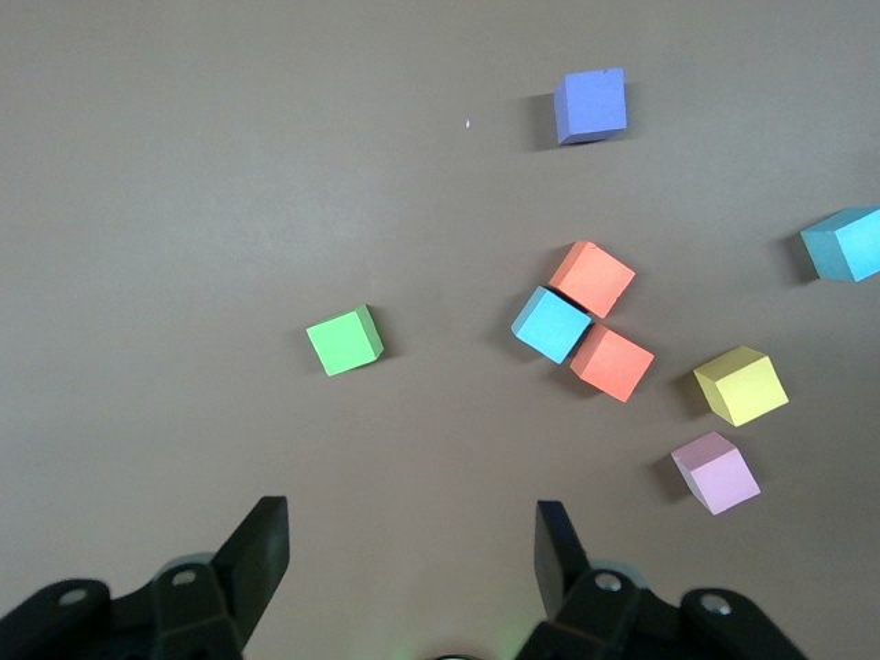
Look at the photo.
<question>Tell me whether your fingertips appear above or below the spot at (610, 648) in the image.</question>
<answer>above</answer>
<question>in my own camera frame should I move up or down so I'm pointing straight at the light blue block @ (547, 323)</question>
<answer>up</answer>
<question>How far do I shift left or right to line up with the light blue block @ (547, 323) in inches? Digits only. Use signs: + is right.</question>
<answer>+4.8</answer>
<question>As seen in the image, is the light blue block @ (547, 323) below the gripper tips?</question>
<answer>no</answer>
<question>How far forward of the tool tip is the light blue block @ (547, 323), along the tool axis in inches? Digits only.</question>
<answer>16.8</answer>
